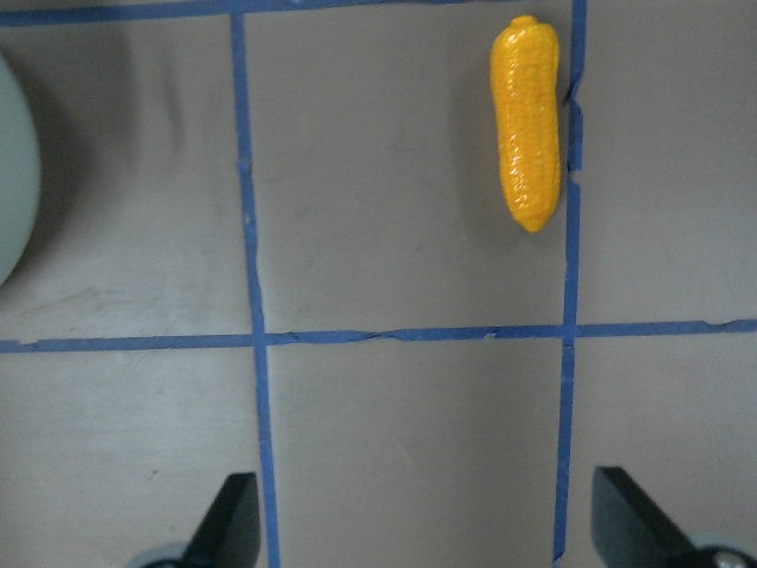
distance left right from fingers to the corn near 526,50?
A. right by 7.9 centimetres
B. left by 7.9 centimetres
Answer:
A.
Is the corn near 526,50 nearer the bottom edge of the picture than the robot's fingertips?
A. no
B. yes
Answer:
A.
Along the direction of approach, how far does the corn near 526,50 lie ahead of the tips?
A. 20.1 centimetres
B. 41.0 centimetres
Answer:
A.
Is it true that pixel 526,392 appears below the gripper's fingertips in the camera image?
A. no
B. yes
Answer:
A.
